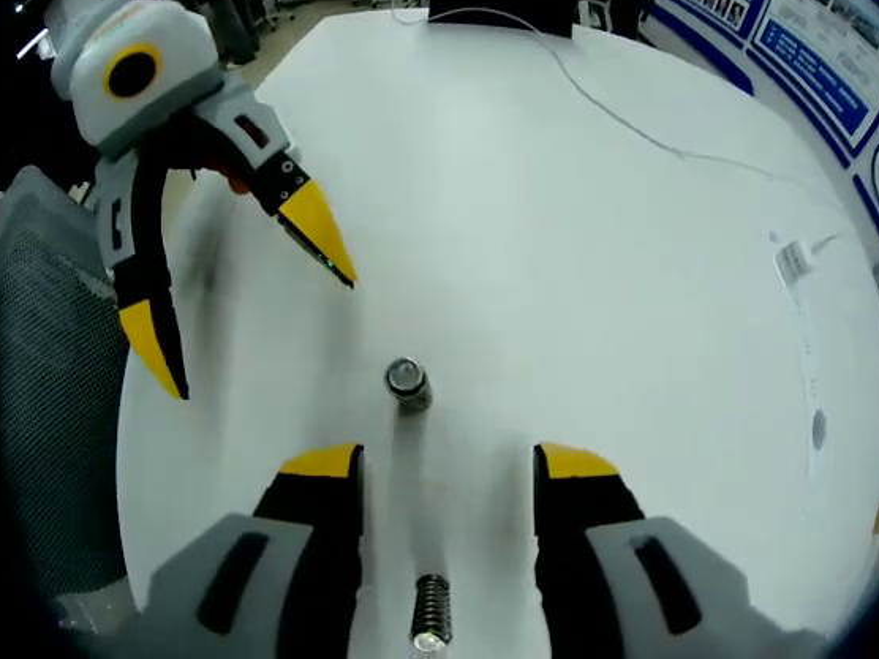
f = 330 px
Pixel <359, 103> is 0 cm above the table.
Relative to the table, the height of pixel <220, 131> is 9 cm.
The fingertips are 3 cm off the table.
